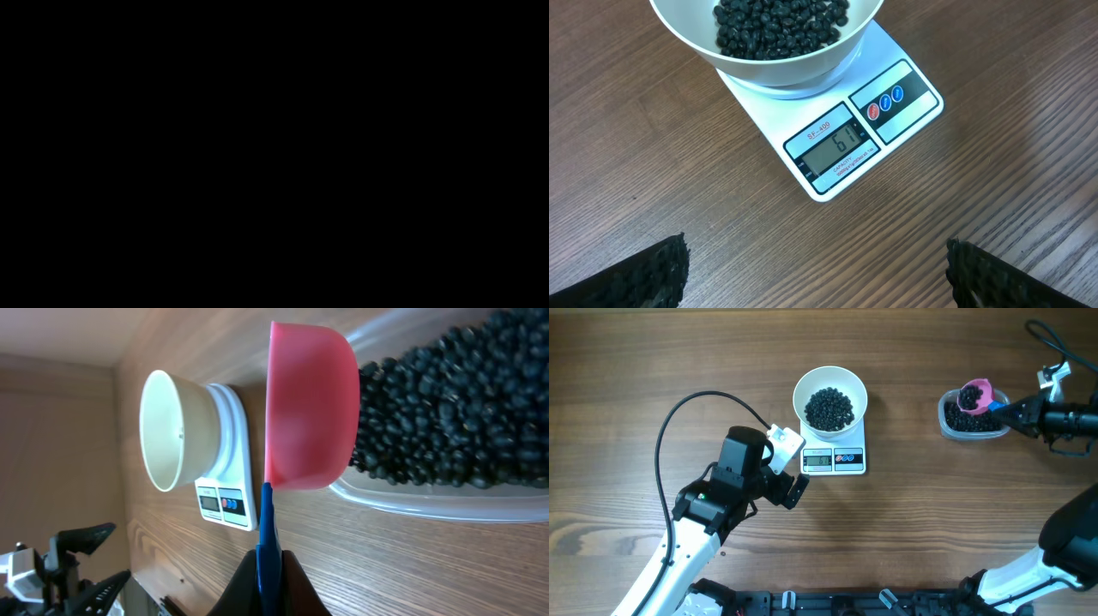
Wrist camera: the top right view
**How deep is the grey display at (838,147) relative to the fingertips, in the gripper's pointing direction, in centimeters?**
14.9

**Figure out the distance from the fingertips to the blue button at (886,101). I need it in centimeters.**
18.6

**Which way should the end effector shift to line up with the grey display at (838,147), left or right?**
right

